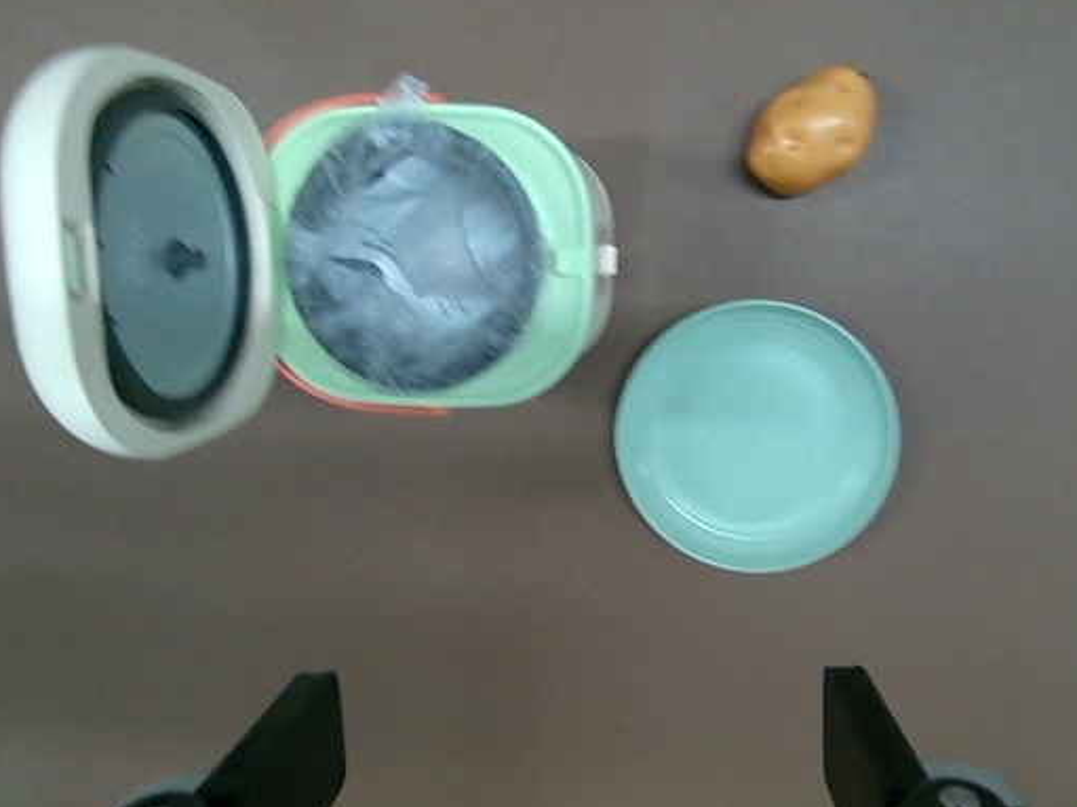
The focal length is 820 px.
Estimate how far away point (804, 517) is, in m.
0.60
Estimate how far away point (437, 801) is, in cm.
67.4
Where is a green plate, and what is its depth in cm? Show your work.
Location: (755, 426)
Endpoints: (616, 437), (898, 437)
Size in pixels = 898 − 616 = 282 px
Actual size ≈ 20.1 cm
Depth = focal length × actual size ÷ size in pixels = 820 × 20.1 ÷ 282 = 58.4 cm
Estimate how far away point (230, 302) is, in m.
0.41
